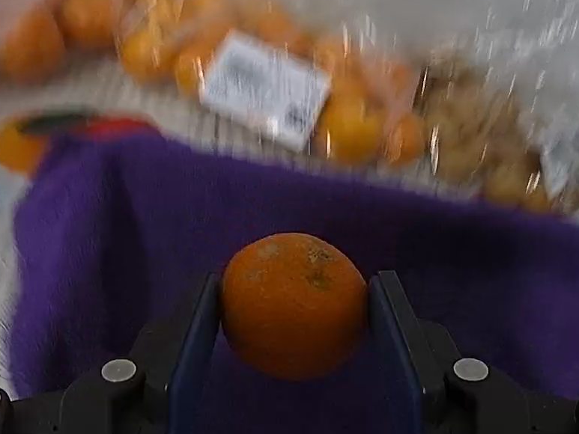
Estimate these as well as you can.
- If the loose orange located at 20,144 is struck on the side facing toward the dark-skinned mandarin located at 293,305, which way does it get knocked from the camera's view, left or right?
= left
- If a hand at the photo's centre retreats from the loose orange located at 20,144, does it go left or right?
= right
- After mirroring the image top-to-bottom, which would appear higher, the dark-skinned mandarin located at 293,305 or the loose orange located at 20,144?
= the dark-skinned mandarin
